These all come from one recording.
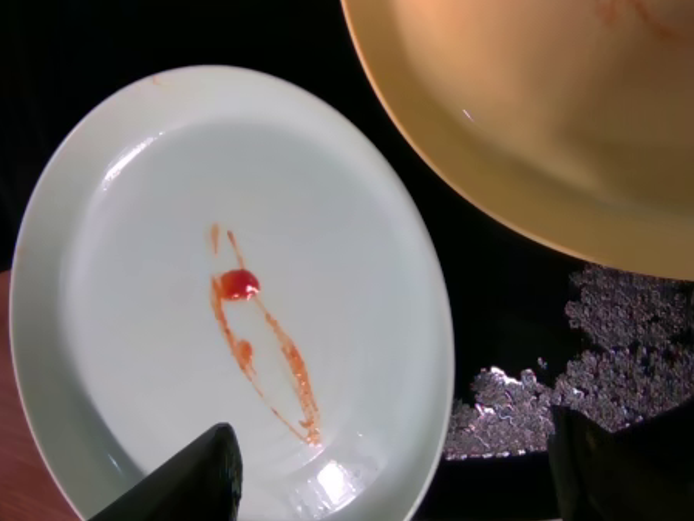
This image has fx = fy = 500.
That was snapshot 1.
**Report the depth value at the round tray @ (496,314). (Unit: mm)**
159 mm

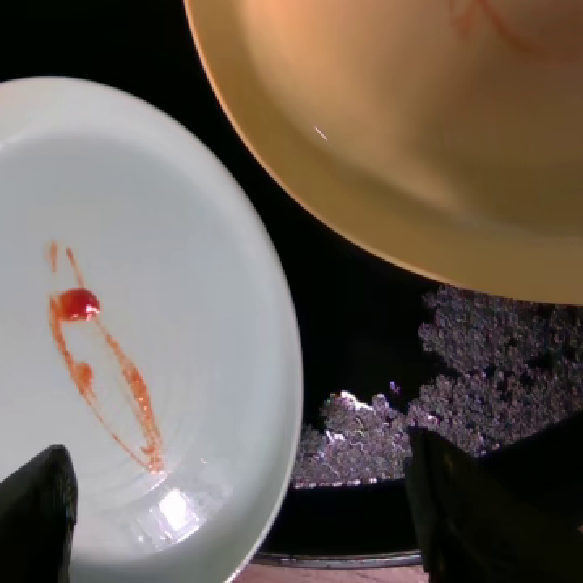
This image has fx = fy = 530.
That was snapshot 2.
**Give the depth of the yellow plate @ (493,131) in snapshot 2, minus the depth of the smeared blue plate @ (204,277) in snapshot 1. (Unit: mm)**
-58 mm

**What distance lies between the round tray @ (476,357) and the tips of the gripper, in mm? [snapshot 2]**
87 mm

